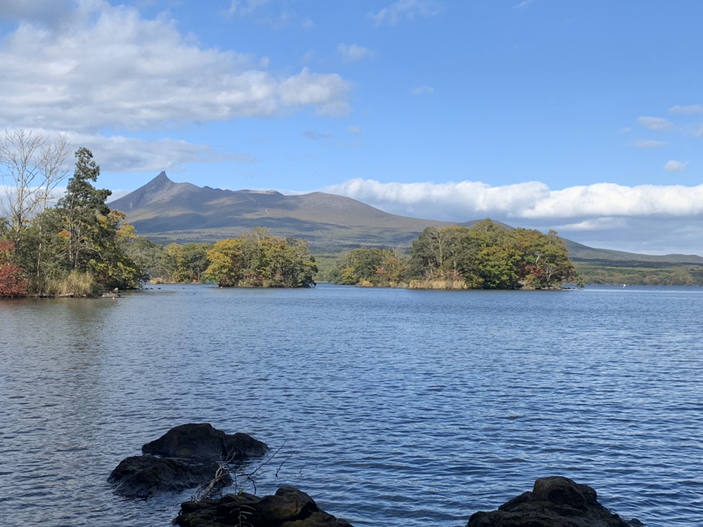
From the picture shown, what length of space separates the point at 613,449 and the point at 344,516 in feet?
34.2

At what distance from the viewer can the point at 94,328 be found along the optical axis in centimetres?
5520

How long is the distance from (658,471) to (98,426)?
16.1 metres

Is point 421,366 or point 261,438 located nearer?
point 261,438

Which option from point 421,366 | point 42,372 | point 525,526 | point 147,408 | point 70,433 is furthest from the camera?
point 421,366

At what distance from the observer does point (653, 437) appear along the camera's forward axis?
24312 millimetres

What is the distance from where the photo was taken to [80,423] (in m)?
23.1

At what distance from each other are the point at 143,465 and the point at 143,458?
0.44m

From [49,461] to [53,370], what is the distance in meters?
16.4

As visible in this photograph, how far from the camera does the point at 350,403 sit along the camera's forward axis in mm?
28762

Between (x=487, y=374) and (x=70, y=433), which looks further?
(x=487, y=374)

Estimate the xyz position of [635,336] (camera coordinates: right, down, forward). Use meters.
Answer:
(23.46, 6.23, 65.16)

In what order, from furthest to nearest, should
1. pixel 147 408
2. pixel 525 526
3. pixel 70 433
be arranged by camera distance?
pixel 147 408
pixel 70 433
pixel 525 526

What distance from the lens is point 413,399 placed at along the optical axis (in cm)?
3010

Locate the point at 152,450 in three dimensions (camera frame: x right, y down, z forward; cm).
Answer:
(-537, 507, 1966)

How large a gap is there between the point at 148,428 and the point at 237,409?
14.3 ft

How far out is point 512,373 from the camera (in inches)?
1547

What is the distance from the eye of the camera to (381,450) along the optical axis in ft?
70.1

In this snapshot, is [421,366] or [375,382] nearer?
[375,382]

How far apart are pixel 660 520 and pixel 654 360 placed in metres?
33.1

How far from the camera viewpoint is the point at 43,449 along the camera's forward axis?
64.2 ft

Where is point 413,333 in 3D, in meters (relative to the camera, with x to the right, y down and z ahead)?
(5.01, 5.93, 63.22)

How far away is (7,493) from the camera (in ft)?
51.1
